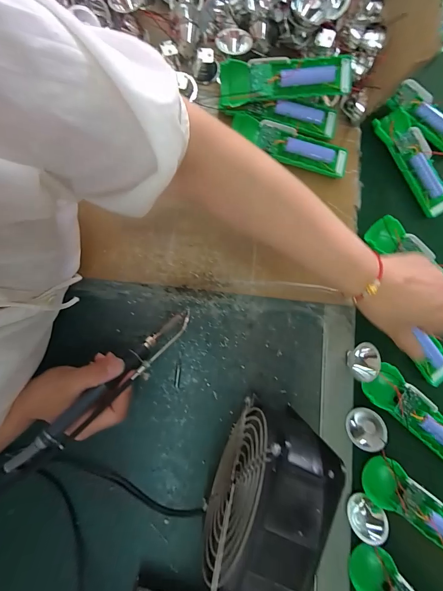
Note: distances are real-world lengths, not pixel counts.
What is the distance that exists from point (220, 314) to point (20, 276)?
0.218 m

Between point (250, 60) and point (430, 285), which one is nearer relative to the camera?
point (430, 285)

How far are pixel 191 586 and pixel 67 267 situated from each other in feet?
1.174

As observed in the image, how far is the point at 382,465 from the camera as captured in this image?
37.8 cm

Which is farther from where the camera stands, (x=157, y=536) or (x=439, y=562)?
(x=439, y=562)

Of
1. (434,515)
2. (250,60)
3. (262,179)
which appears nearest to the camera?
(262,179)

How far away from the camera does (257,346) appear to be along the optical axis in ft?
1.241

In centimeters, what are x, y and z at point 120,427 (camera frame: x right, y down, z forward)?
(-11.7, 14.9, 35.6)

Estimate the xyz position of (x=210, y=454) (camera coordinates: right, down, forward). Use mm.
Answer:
(-13, 184, 368)

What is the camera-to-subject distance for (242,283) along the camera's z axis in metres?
0.371

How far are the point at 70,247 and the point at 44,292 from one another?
0.178 ft

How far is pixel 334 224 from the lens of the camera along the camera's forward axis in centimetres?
24.5

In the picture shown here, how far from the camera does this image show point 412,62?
0.288 m

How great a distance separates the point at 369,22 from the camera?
338 millimetres

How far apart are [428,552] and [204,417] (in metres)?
0.702

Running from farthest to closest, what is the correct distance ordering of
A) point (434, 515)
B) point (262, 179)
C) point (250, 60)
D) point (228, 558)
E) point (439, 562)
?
point (439, 562), point (434, 515), point (250, 60), point (228, 558), point (262, 179)

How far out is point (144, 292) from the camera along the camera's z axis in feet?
1.196

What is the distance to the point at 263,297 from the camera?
377 millimetres

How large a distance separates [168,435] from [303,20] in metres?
0.519

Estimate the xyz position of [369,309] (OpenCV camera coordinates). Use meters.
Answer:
(0.139, 0.010, 0.276)

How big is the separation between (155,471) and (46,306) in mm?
229

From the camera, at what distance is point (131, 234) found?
353mm

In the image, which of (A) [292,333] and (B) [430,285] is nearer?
(B) [430,285]
